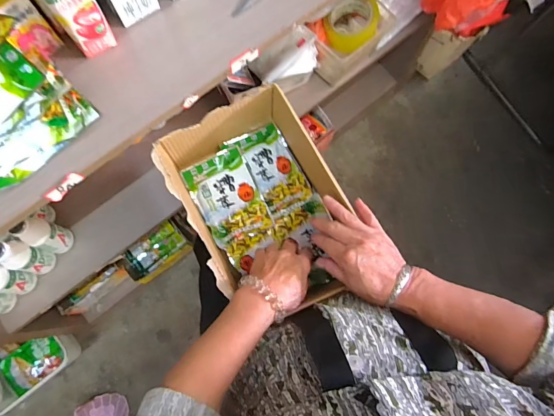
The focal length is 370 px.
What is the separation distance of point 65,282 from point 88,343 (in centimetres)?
41.6

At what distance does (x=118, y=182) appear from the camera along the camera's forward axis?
0.776 metres

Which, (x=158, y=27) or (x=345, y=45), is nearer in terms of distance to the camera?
(x=158, y=27)

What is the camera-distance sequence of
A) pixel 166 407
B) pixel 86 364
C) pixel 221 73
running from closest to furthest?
1. pixel 166 407
2. pixel 221 73
3. pixel 86 364

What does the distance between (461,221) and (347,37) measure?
706mm

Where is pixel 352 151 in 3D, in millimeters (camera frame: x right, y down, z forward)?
(250, -188, 1241)

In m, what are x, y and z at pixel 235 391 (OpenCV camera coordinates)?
(-0.049, 0.220, 0.444)

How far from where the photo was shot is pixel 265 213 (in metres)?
0.611

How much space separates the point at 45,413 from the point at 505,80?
1806mm

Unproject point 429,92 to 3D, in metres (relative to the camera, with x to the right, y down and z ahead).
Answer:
(0.560, -0.424, 1.382)

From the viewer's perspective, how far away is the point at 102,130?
0.467 meters

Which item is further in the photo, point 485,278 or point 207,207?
point 485,278

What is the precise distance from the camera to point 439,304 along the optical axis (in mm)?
426

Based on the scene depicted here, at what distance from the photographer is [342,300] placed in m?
0.482

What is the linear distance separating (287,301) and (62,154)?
0.328m

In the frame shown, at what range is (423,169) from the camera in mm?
1221

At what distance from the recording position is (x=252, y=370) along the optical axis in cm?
43.6

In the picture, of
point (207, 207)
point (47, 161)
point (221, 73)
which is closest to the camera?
point (47, 161)

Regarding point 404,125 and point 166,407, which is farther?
point 404,125

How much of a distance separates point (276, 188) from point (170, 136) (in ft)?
0.629

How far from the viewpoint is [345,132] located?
1249 mm

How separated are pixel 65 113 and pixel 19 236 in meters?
0.296

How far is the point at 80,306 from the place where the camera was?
3.046ft
